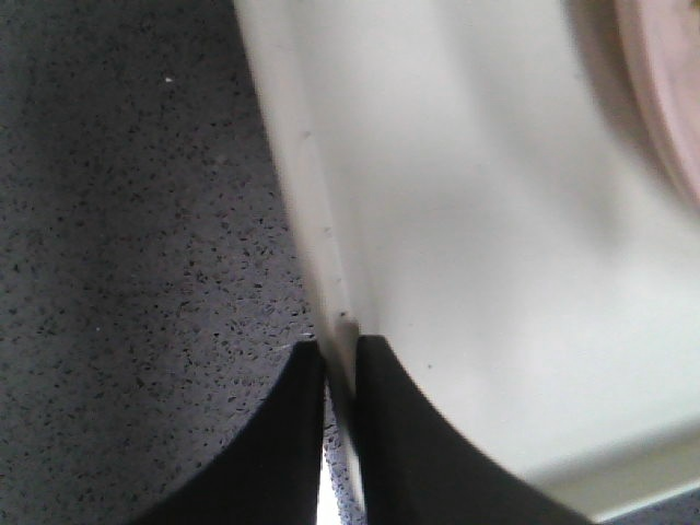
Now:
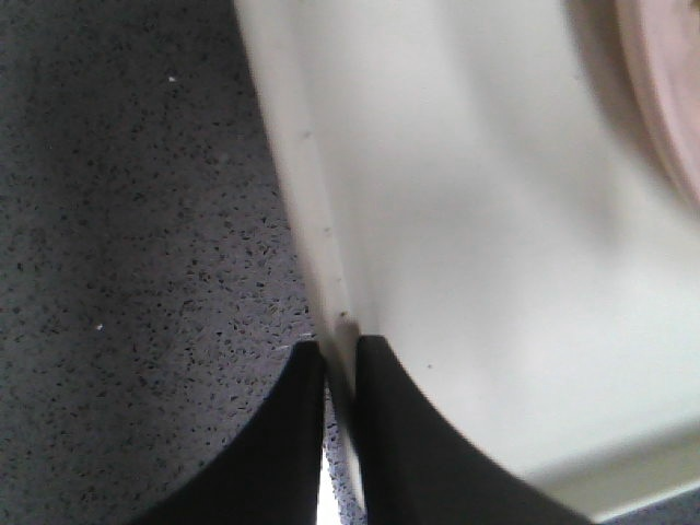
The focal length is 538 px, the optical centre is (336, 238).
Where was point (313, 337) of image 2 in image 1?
[311, 337]
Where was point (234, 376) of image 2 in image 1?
[232, 377]
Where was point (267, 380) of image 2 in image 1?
[265, 381]
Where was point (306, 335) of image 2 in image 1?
[305, 335]
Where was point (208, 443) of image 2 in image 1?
[205, 444]
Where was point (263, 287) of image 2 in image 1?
[260, 288]
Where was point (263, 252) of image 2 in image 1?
[260, 252]
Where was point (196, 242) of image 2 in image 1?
[193, 243]
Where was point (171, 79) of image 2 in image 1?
[167, 79]
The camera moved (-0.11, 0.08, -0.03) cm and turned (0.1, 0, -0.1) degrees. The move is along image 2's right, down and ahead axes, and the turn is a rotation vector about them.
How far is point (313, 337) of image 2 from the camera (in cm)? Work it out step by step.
Match in image 1: (311, 337)
Lens distortion: small
Corrected for the turn = (311, 337) rotated by (-0.1, 0, 0.1) degrees = (311, 338)
Parallax in x = 311 - 313 = -2 px, too small to triangulate
Estimated depth: about 23.8 cm
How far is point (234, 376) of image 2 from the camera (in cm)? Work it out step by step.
Match in image 1: (232, 377)
Lens distortion: small
Corrected for the turn = (232, 377) rotated by (-0.1, 0, 0.1) degrees = (232, 378)
Parallax in x = 232 - 234 = -2 px, too small to triangulate
Estimated depth: about 23.2 cm
